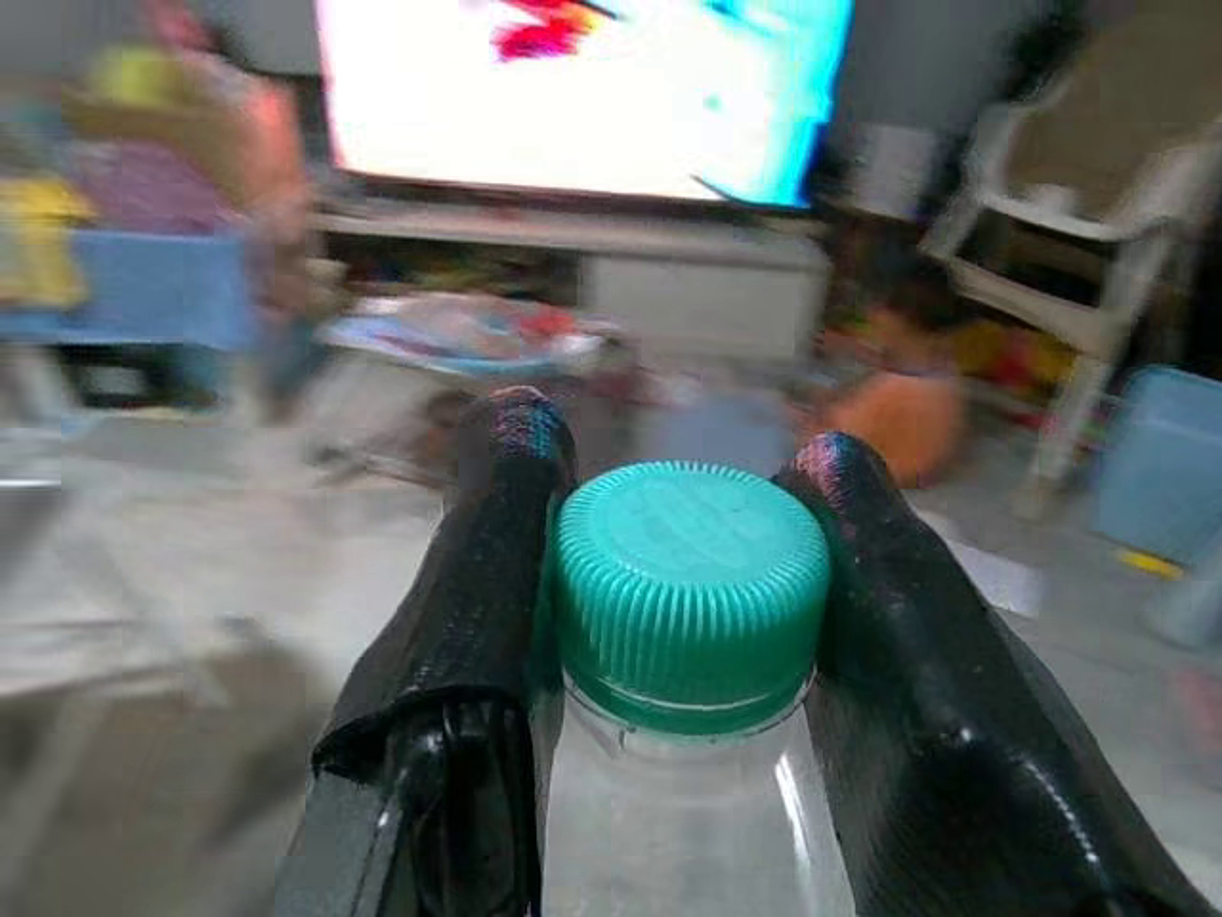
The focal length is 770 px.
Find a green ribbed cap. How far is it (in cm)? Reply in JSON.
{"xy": [694, 564], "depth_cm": 7.0}
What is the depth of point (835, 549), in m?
0.08
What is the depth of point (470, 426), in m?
0.09
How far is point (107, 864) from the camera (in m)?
0.86
